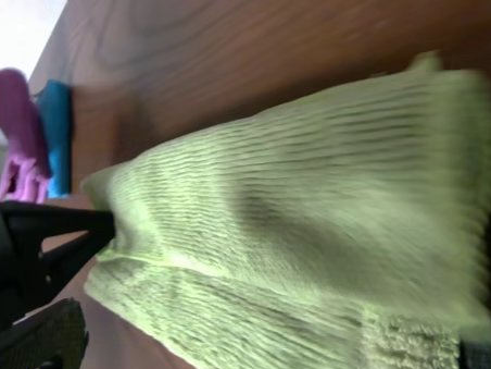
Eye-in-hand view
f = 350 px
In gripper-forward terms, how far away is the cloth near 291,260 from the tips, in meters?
0.020 m from the fingertips.
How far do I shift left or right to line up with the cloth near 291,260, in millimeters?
That's 13 mm right.
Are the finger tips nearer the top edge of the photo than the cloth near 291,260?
No.
